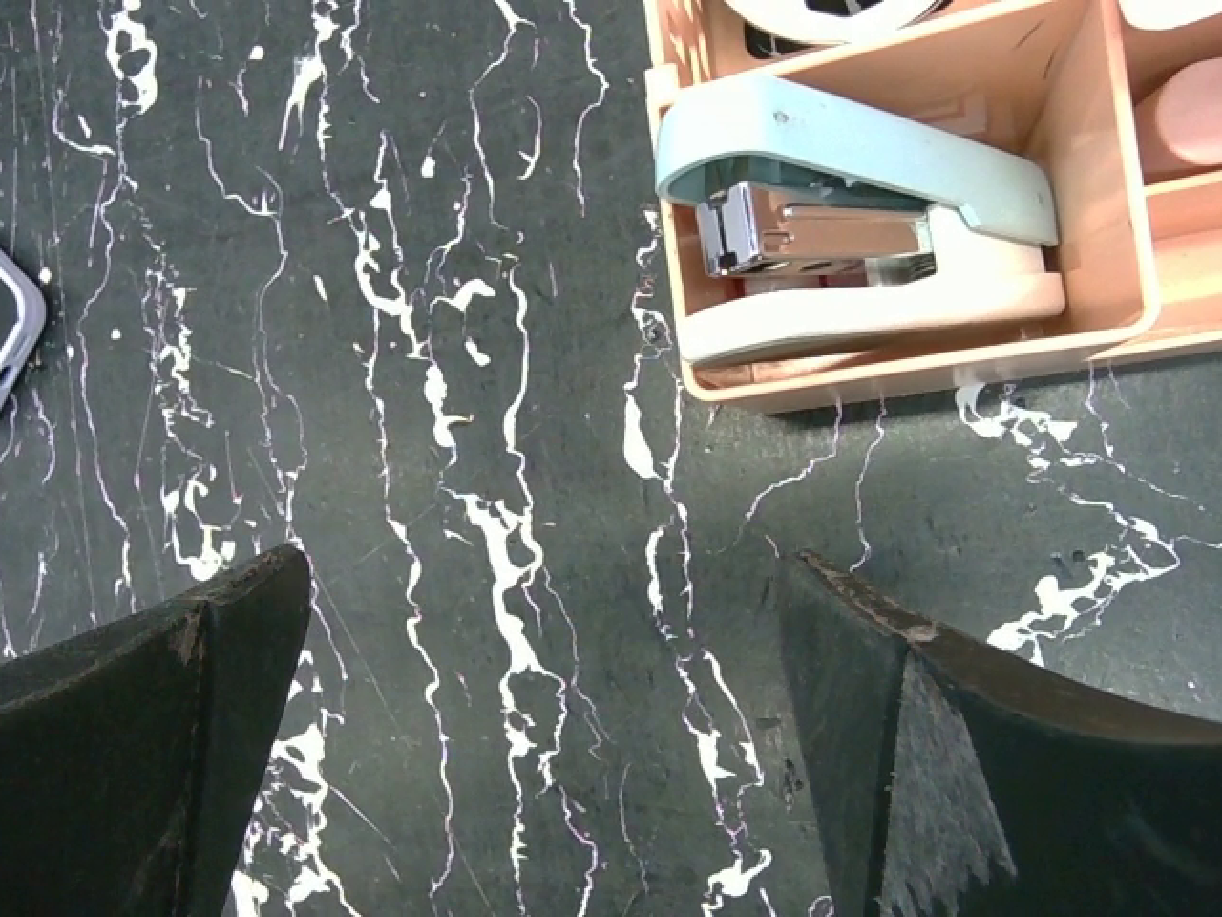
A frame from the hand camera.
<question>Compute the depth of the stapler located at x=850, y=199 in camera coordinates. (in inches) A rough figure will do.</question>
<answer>7 in</answer>
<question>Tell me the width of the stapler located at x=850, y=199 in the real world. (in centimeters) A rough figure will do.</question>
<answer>5 cm</answer>
